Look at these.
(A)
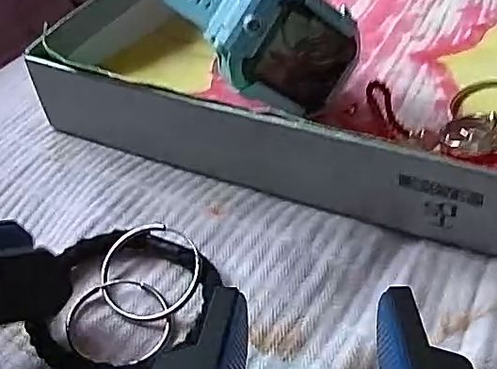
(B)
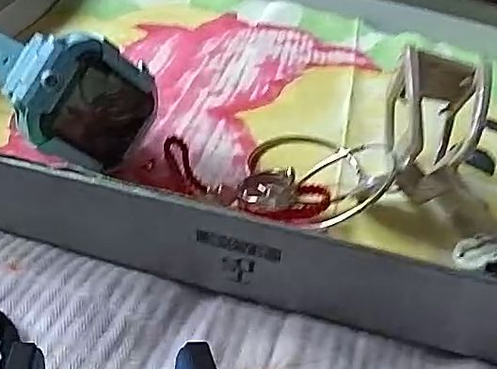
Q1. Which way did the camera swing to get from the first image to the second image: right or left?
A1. right

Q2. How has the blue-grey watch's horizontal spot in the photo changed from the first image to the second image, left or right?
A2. left

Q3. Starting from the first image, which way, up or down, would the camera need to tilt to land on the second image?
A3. up

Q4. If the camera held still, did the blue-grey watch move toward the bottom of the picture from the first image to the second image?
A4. yes

